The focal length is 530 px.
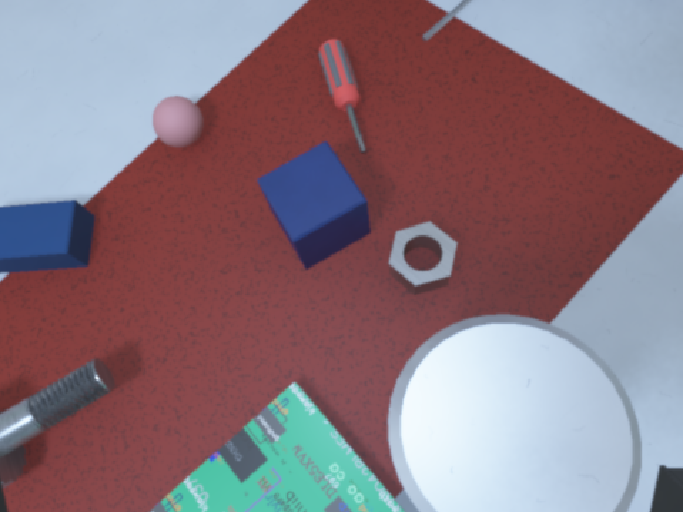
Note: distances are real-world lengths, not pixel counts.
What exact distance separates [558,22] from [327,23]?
14.8cm

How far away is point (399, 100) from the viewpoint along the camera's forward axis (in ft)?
1.12

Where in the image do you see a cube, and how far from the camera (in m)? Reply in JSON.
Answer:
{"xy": [317, 204], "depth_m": 0.272}

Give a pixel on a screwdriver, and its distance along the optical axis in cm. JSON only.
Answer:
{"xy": [341, 83], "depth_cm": 33.1}

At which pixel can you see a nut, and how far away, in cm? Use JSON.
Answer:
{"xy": [428, 241], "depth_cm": 29.5}

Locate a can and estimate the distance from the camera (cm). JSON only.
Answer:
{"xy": [515, 439], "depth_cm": 16.1}

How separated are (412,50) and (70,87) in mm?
240

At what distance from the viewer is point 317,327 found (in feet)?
0.96

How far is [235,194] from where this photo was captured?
329mm

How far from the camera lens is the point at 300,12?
0.38 metres

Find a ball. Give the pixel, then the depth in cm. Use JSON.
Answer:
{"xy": [177, 121], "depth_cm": 31.9}

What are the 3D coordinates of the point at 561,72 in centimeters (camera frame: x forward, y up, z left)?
(33.9, 11.1, -13.2)

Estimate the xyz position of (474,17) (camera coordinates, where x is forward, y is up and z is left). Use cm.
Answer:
(36.1, 15.5, -8.5)

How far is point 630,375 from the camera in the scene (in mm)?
270

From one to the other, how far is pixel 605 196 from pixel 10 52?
16.58 inches

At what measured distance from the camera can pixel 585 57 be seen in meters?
0.34

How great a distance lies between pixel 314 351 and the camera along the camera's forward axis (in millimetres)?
288

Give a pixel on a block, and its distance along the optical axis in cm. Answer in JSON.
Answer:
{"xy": [29, 237], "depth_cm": 30.3}

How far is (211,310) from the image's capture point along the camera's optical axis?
302 millimetres
